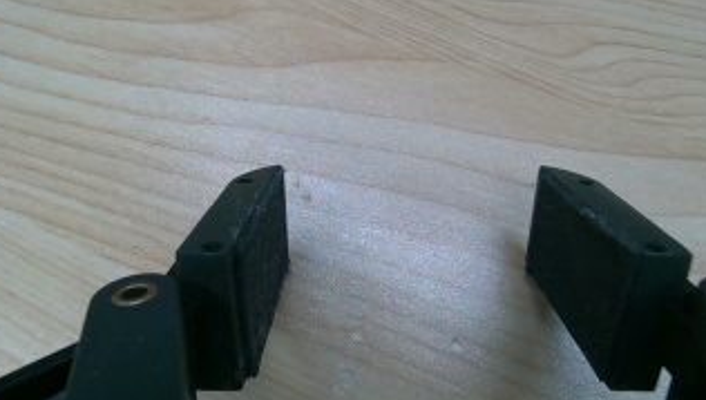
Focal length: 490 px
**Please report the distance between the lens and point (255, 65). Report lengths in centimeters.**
Approx. 14 cm

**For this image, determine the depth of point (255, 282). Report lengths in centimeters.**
Approx. 8 cm

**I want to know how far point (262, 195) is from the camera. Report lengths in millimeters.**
Approx. 85 mm

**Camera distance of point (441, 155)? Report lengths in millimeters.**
Approx. 127 mm

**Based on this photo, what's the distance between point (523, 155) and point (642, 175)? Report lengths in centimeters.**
Approx. 3 cm

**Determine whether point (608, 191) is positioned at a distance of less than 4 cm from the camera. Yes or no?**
No

